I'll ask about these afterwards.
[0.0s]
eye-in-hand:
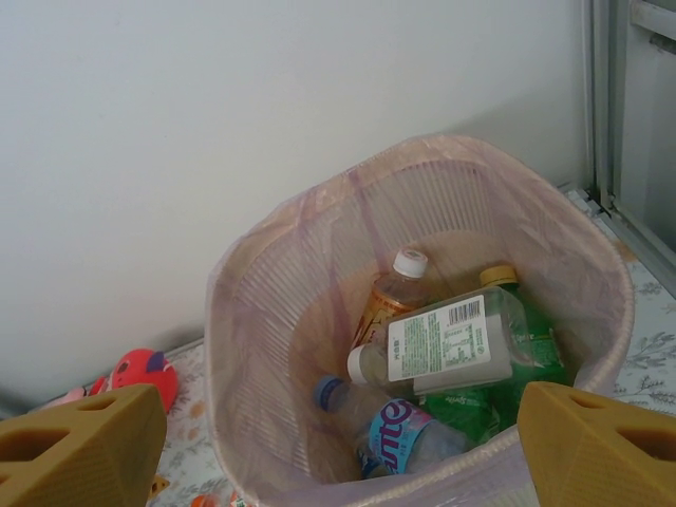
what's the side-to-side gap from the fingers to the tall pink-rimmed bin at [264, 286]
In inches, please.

left by 2.5

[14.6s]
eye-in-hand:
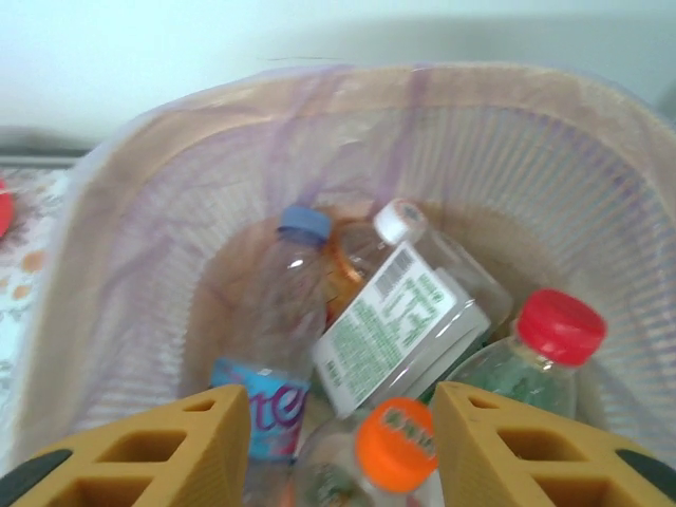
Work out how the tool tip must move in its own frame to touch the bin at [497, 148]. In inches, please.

right by 3.1, up by 1.0 and forward by 5.6

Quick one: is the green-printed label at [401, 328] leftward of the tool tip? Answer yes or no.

No

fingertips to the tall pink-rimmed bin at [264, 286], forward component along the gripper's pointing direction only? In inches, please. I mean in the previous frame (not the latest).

9.1

